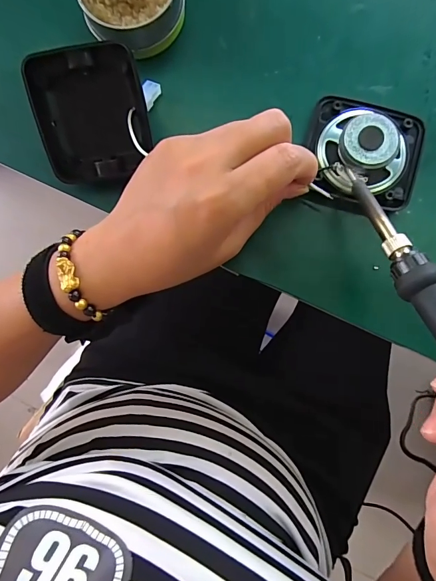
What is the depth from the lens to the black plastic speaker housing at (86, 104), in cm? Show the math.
Edge pixels: (72, 46), (106, 183)
Physical span across the view ≈ 8.6 cm
Apparent span = √((106 - 72)² + (183 - 46)²) = 141 px
Focal length ≈ 370 px
Depth = focal length · physical span / apparent span = 370 · 8.6 / 141 = 22.6 cm
